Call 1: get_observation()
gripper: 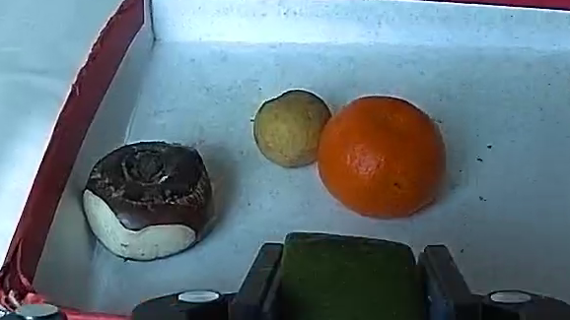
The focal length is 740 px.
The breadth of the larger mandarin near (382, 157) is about four centimetres.
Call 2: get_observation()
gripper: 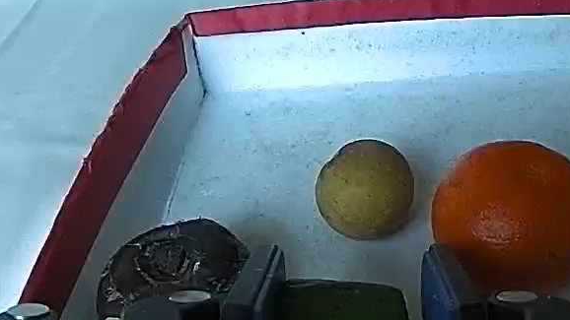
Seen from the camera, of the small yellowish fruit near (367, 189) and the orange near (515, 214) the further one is the small yellowish fruit.
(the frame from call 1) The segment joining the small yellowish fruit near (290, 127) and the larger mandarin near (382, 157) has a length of four centimetres.
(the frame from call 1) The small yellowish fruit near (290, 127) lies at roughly twenty-six centimetres from the camera.
